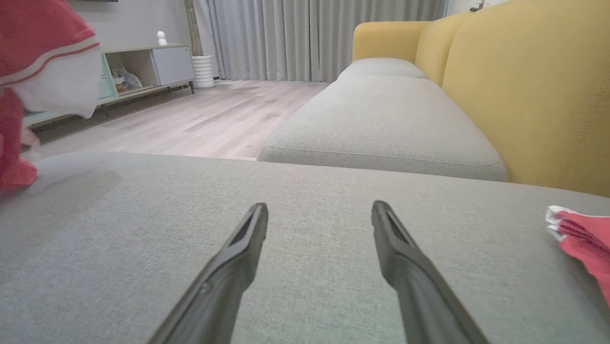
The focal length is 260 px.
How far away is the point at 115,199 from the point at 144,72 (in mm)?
2721

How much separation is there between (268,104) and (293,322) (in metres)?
2.451

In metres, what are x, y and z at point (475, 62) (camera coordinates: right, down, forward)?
(0.616, -0.397, 0.926)

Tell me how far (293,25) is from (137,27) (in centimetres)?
177.1

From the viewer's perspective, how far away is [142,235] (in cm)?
25.6

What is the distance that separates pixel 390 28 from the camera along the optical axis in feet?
8.080

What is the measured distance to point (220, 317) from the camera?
0.199 ft

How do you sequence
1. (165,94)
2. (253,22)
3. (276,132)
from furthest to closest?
(253,22)
(165,94)
(276,132)

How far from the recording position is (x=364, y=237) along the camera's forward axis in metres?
0.241

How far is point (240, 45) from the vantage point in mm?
3744

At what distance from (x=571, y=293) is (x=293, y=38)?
3841 millimetres

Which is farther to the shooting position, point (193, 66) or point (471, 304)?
point (193, 66)

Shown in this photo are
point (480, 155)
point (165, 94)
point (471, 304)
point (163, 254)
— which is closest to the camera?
point (471, 304)

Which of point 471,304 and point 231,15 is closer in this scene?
point 471,304

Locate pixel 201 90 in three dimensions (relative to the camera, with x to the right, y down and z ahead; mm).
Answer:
(-1236, -973, 3209)

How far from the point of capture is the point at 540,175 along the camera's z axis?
0.482m

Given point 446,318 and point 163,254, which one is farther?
point 163,254

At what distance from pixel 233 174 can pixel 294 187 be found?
0.104 metres

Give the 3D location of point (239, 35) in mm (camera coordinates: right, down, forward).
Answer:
(-902, -1871, 3689)

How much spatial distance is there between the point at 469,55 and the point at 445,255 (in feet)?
3.543

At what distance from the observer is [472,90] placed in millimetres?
899

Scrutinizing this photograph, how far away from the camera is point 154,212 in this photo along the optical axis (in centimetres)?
29.1

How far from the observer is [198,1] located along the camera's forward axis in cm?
348.8
